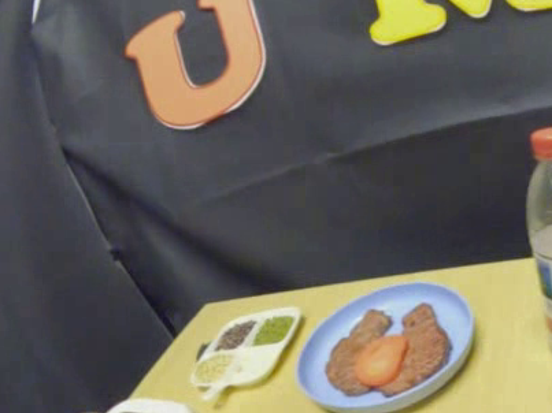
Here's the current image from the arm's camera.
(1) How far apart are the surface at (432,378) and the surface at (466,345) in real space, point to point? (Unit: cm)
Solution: 5.5
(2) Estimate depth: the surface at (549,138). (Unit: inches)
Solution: 10.4
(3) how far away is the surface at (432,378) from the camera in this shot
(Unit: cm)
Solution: 35.0
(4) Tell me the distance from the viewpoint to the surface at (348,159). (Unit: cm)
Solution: 72.3
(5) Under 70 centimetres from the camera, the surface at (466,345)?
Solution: Yes
